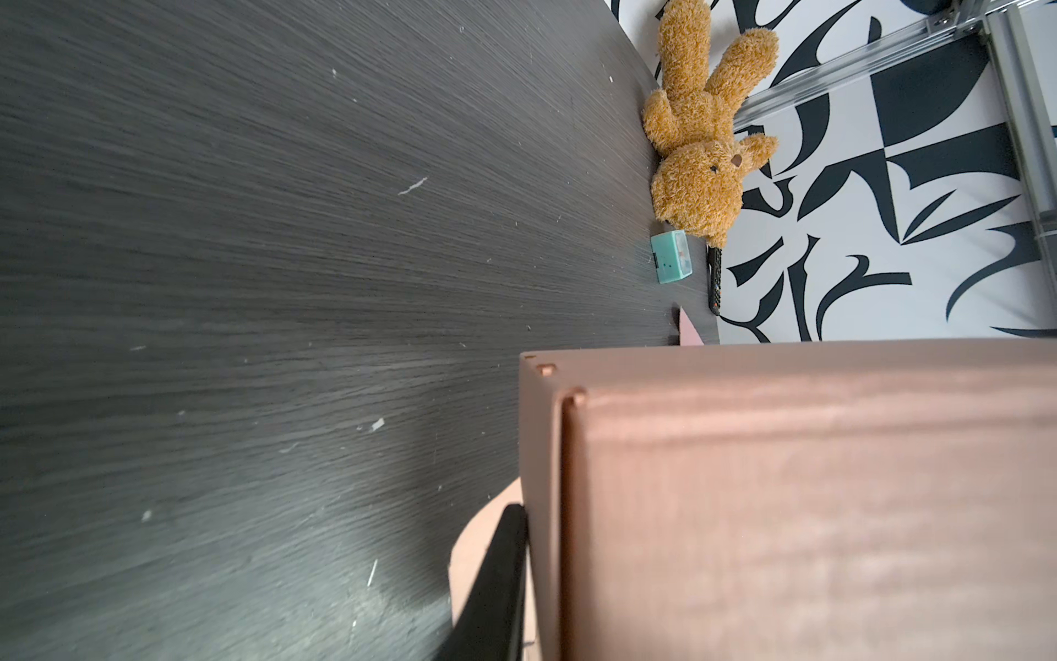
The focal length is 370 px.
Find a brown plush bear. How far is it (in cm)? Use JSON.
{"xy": [688, 113], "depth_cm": 52.9}
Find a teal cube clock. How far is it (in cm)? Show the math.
Position in the image: (669, 244)
Edges: (666, 232), (676, 280)
Size in pixels = √((676 − 666)² + (280 − 232)²) = 49 px
Real size ≈ 5.9 cm
Depth = focal length × real size / size in pixels = 370 × 5.9 / 49 = 44.6 cm
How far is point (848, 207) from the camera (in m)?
0.67
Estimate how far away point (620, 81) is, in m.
0.48
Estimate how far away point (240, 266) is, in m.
0.14
